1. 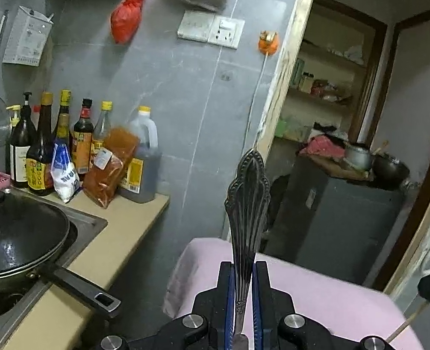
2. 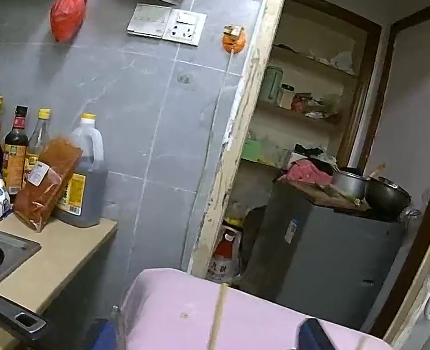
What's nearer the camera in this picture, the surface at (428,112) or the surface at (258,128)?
The surface at (428,112).

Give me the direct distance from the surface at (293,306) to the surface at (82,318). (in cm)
83.2 cm.

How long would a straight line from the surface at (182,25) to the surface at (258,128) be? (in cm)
143.8 cm.

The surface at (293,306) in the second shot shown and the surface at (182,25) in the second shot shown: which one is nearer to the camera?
The surface at (182,25) in the second shot shown.

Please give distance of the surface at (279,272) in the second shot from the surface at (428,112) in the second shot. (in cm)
103.7 cm.

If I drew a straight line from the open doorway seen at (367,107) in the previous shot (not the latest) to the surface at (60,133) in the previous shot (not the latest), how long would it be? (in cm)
198.3 cm.

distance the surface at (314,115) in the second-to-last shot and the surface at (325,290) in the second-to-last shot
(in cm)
173.4 cm.

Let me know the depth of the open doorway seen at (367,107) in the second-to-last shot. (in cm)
174.0 cm.

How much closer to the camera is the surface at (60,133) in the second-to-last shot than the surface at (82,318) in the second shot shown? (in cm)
15.3 cm.

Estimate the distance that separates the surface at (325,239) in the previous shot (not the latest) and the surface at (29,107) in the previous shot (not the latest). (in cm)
131.1 cm.

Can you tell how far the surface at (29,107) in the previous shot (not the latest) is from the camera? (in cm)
57.6 cm.

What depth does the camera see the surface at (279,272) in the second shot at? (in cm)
124.6 cm.

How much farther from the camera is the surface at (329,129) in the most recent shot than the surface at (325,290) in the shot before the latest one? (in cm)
160.0 cm.

